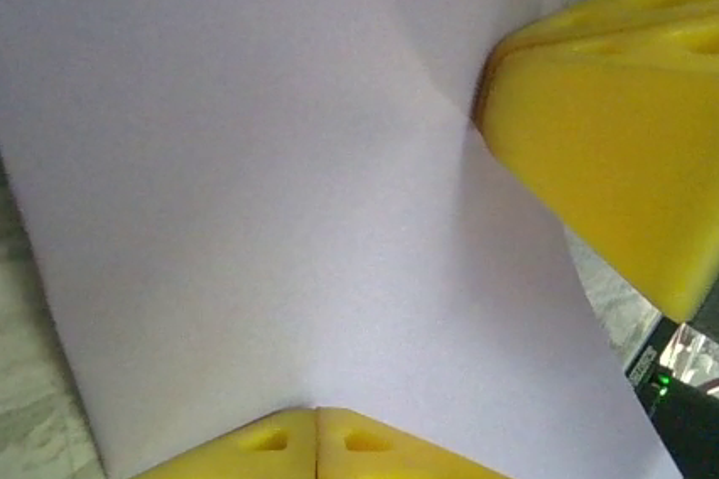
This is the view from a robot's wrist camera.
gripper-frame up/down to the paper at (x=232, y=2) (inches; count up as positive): +2.4
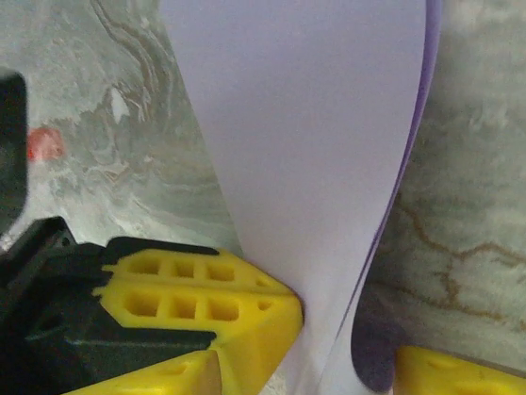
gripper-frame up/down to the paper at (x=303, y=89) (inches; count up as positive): +2.5
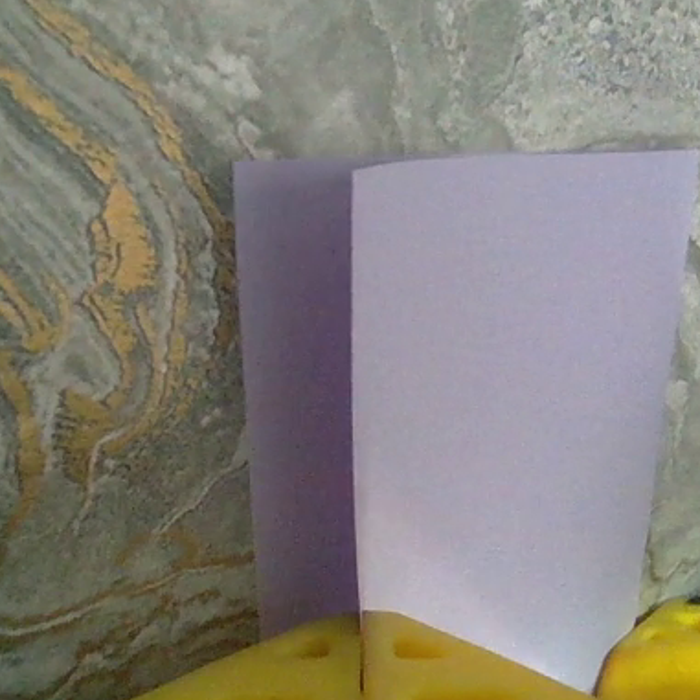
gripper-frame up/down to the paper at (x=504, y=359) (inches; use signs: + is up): +1.2
